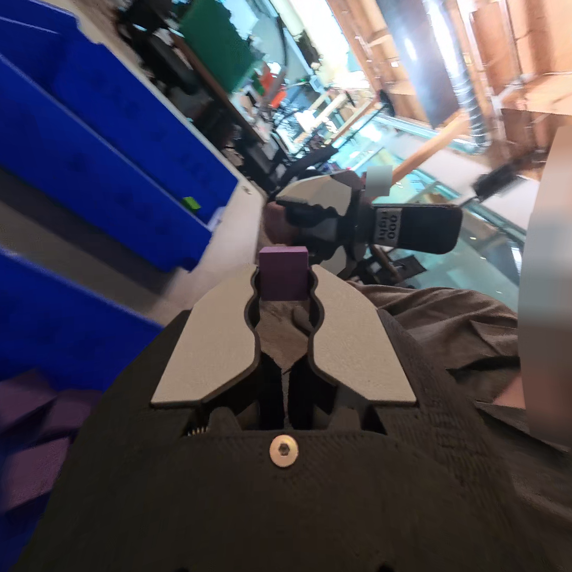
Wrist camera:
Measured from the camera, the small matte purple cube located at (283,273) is 12 cm away.
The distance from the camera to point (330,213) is 20 cm.
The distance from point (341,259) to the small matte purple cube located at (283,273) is 12 cm.
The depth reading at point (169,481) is 5 cm.
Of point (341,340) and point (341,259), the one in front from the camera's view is point (341,340).
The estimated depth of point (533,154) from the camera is 341 cm.
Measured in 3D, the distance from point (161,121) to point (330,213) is 35 cm.
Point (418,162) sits 387 cm from the camera.
